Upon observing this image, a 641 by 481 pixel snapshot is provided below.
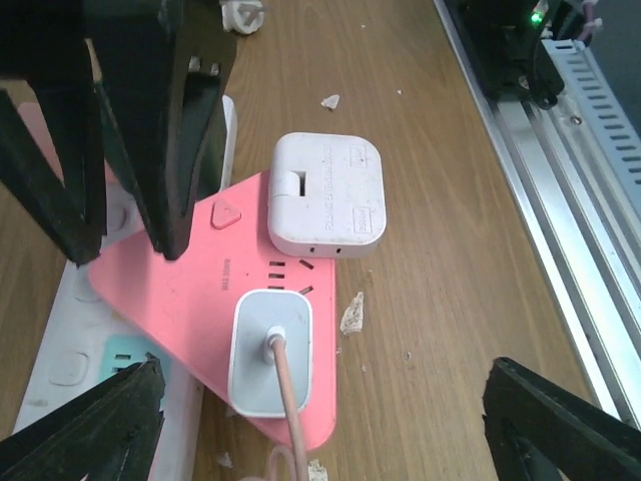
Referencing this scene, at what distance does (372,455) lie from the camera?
0.694 feet

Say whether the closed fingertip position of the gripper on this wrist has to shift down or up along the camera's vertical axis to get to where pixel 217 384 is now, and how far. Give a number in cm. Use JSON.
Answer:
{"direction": "down", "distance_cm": 2.5}

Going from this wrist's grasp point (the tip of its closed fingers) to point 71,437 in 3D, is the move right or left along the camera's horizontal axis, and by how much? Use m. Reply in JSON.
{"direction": "left", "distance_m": 0.043}

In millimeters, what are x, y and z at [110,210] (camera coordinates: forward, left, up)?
(227, 121, 20)

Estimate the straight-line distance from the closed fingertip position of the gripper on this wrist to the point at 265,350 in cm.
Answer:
3.8

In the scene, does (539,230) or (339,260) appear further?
(539,230)

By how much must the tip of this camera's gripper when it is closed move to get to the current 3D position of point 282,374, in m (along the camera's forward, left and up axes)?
(0.017, 0.011, -0.003)

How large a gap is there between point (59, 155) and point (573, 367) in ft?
0.95

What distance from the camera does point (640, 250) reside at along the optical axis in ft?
0.92

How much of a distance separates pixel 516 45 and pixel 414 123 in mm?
135

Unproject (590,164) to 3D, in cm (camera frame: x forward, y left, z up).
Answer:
(31.1, -21.7, 6.4)

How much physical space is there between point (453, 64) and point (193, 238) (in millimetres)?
287

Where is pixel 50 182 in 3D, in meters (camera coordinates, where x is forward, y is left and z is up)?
(0.117, 0.081, 0.019)

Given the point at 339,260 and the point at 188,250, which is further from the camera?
the point at 339,260

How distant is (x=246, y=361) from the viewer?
130 mm

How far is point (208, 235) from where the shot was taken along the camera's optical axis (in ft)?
0.63

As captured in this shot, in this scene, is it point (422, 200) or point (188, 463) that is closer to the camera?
point (188, 463)

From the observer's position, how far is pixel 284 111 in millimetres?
309

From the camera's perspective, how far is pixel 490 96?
333 mm

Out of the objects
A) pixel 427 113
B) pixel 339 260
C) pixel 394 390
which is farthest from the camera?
pixel 427 113

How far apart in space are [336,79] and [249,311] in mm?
254

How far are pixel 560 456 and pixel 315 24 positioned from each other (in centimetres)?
37.6

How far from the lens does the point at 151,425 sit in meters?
0.10

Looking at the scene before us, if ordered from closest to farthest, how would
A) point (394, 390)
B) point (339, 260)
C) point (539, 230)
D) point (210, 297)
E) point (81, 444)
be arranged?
point (81, 444), point (210, 297), point (394, 390), point (339, 260), point (539, 230)

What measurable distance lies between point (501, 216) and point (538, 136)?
0.301ft

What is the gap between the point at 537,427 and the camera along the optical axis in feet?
0.25

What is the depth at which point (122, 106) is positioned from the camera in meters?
0.10
